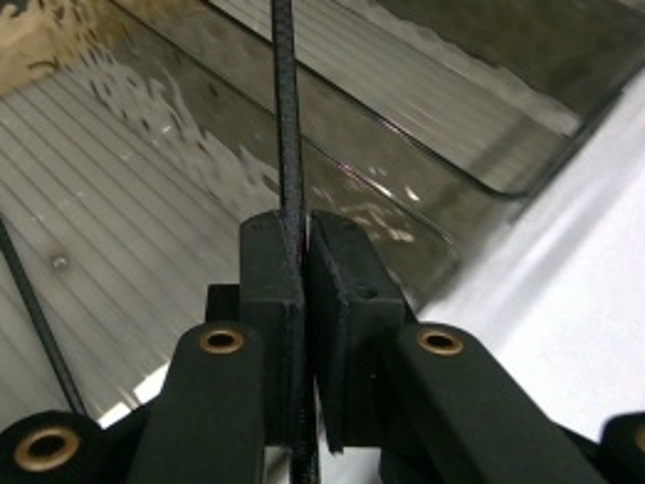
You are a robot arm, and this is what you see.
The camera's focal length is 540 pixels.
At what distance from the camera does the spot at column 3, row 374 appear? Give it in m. About 0.193 meters.
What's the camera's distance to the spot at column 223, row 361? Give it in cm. Its depth is about 6.7 centimeters.
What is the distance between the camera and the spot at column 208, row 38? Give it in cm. 23.3 centimeters, roughly.
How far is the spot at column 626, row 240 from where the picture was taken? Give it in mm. It's about 288 millimeters away.
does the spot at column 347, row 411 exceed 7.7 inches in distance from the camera No
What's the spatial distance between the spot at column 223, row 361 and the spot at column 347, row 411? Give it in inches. Just about 0.9 inches.
